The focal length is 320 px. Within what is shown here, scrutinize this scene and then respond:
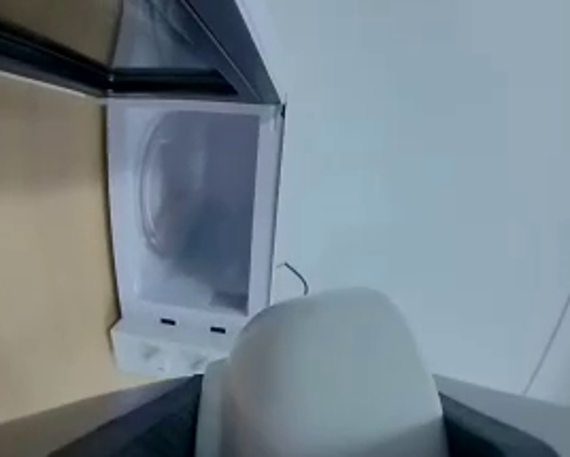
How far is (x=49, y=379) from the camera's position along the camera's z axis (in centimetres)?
30.5

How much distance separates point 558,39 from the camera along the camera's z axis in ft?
2.262

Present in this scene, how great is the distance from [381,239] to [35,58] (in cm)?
90.7

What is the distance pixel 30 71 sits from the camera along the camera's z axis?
0.697 feet

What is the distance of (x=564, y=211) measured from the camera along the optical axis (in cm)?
86.2

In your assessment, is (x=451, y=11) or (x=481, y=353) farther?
(x=481, y=353)

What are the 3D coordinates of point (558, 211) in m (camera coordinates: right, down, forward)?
(0.896, -0.050, 0.864)

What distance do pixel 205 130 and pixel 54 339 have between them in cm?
30.6

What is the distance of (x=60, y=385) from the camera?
0.325 meters

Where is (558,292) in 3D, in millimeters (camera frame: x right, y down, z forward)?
(1001, 242, 958)

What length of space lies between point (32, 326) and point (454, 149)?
98.7 cm

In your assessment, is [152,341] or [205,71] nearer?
[205,71]

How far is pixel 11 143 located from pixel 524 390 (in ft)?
5.699

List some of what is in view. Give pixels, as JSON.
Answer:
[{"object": "bowl", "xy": [317, 443]}]

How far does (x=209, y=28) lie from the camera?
15.6 centimetres

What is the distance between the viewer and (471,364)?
108.2cm

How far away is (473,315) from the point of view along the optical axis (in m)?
1.011
